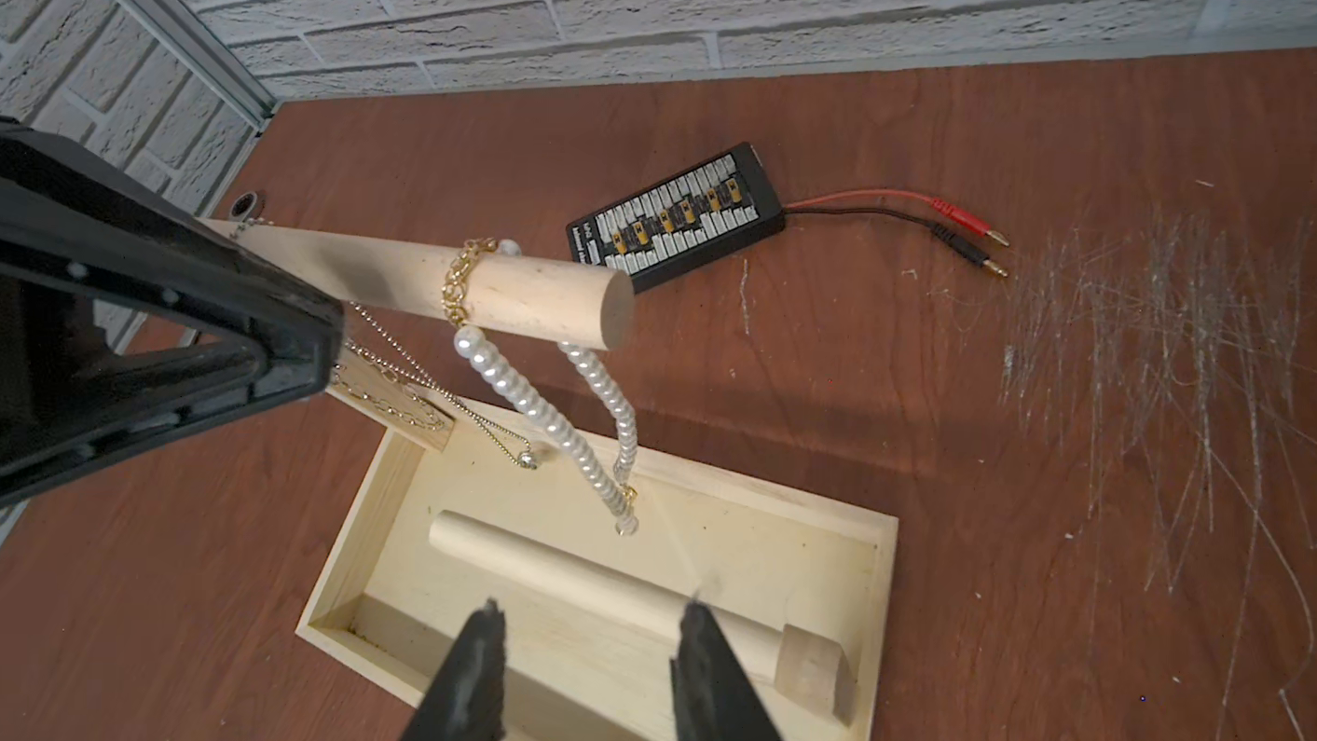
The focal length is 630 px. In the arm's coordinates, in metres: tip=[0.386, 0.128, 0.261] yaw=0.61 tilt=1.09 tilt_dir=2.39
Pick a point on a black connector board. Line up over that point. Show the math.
Black connector board: at (701, 215)
Where the gripper would land: (788, 708)
Error right in the image ~ -0.013 m
Error up in the image ~ 0.263 m
Image right, in the arm's axes = (cos(yaw), sin(yaw)) = (cos(0.61), sin(0.61)) = (0.820, 0.573)
Image up, in the arm's axes = (-sin(yaw), cos(yaw)) = (-0.573, 0.820)
Move = error right * image right + error up * image up = -0.013 * (0.820, 0.573) + 0.263 * (-0.573, 0.820) = (-0.161, 0.208) m
Goal = tip + move = (0.386, 0.128) + (-0.161, 0.208) = (0.225, 0.336) m
Distance to move = sqrt((-0.161)**2 + 0.208**2) = 0.263 m
Lined up before moving (within 0.02 m)? 0.263 >= 0.02, so no
